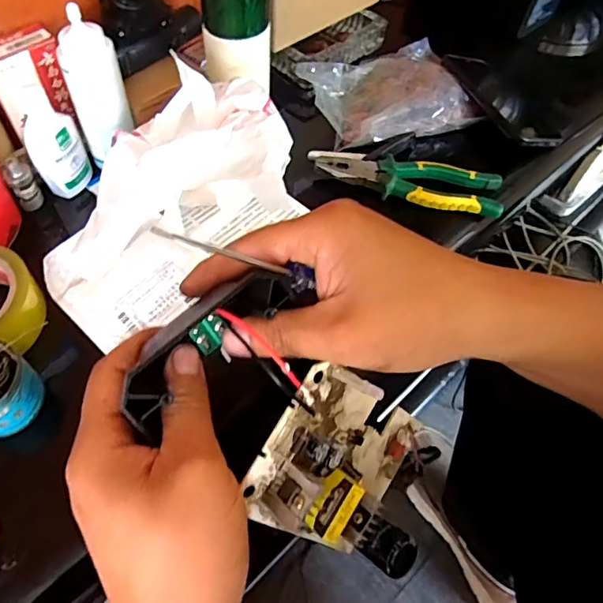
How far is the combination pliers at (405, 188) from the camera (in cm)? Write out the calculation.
Edges: (314, 164), (497, 201)
Actual size parallel to the image plane ~ 19.9 cm
Apparent size = sqrt((497 - 314)**2 + (201 - 164)**2) = 187 px
Focal length ~ 500 px
Depth = focal length * actual size / apparent size = 500 * 19.9 / 187 = 53.2 cm
